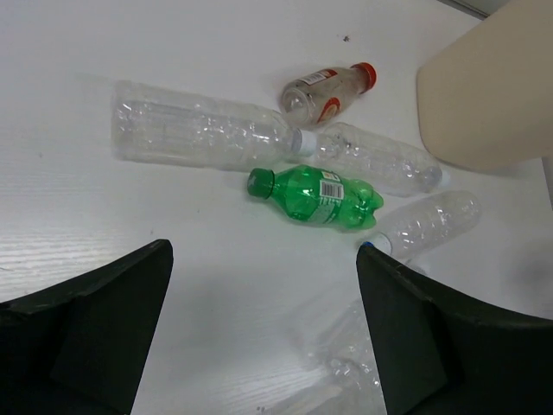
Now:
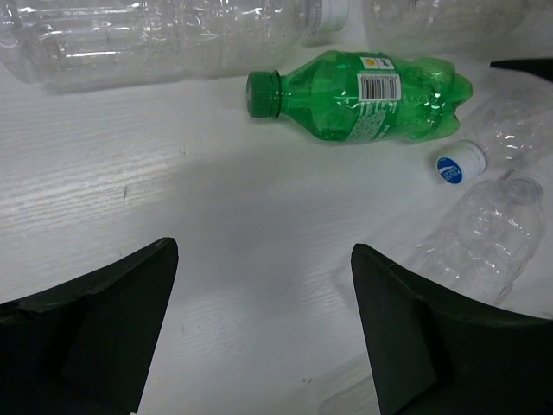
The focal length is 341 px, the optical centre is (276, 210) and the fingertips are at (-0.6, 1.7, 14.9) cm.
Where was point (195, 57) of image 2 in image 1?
[223, 156]
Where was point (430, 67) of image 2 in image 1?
[359, 185]
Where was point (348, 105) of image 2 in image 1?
[313, 196]
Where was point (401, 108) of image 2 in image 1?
[343, 205]
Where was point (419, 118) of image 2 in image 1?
[352, 214]
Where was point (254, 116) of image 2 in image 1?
[252, 194]
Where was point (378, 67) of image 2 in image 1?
[331, 179]
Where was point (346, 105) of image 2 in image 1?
[312, 196]
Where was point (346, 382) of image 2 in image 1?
out of view
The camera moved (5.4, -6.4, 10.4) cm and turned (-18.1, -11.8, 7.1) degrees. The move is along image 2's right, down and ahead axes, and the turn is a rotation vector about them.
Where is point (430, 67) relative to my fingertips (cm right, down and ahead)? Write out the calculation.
Match in image 1: (359, 185)
Lens distortion: small, but the point shifts too little to triangulate reliably
Depth ≈ 24.5 cm
Right of the camera ≈ 11.2 cm
Down from the camera ≈ -10.5 cm
Offset = (right, down, depth) − fingertips = (11.2, -10.5, 24.5) − (-0.6, 1.7, 14.9) = (11.8, -12.2, 9.6) cm
Between the fingers? no
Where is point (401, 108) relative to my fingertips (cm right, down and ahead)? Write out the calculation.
Match in image 1: (343, 205)
Lens distortion: small
Corrected for the turn = (343, 205) rotated by (18.1, 11.8, -7.1) degrees = (419, 74)
Shift in y = 74 − 108 = -34 px
Pixels from centre = 74 − 210 = -136 px
Depth = (focal length × move down − pixels from centre × move ahead) / shift = (341 × (-6.4) − (-136) × 10.4) / (-34) = (-2182.4 − (-1414.4)) / (-34) = -768 / (-34) = 22.6 cm
Right of the camera = (x − centre x) × depth / focal length = (401 − 276) × 22.6 / 341 = 8.3 cm
Down from the camera = (y − centre y) × depth / focal length = (108 − 210) × 22.6 / 341 = -6.8 cm
Offset = (right, down, depth) − fingertips = (8.3, -6.8, 22.6) − (-0.6, 1.7, 14.9) = (8.9, -8.5, 7.7) cm
Between the fingers? no
